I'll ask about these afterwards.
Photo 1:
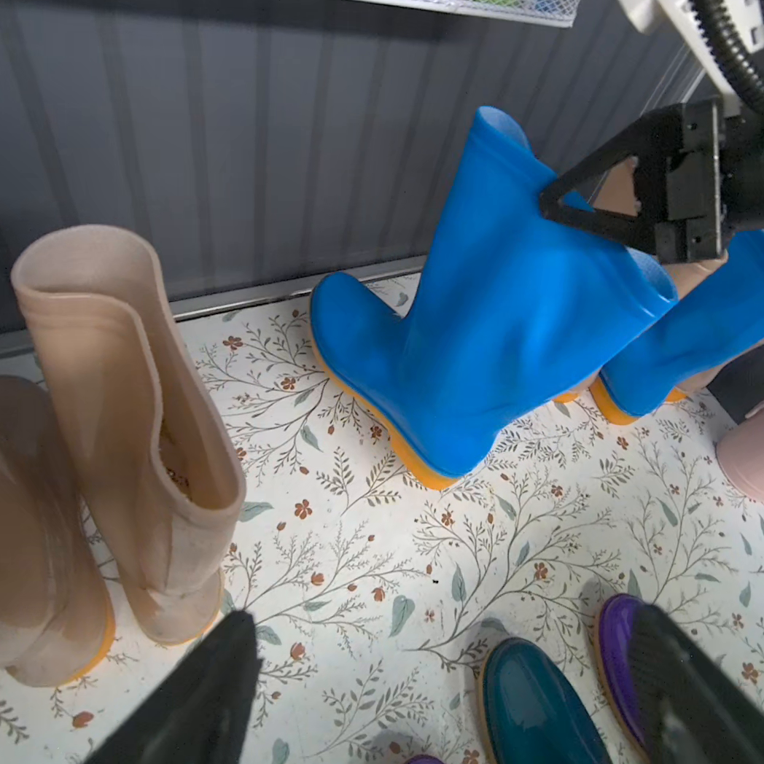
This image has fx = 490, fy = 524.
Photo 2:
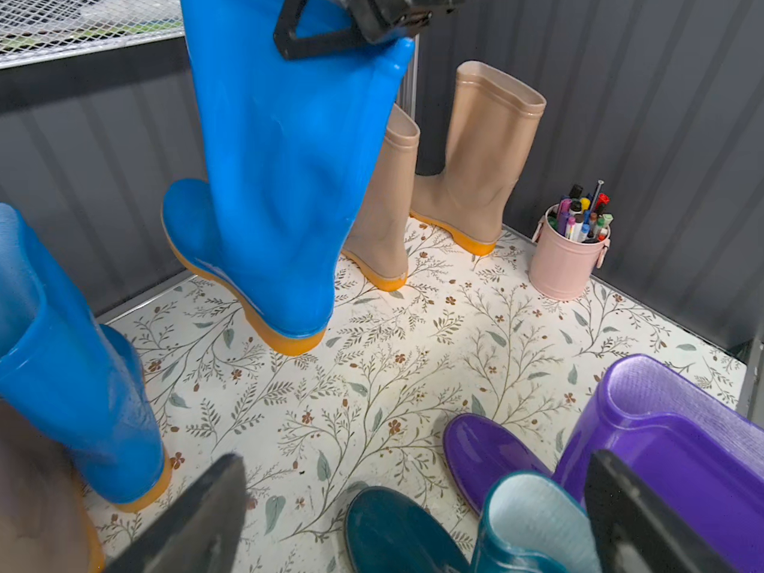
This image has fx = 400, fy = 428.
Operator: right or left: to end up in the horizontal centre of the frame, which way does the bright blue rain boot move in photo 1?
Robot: left
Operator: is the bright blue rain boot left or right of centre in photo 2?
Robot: left
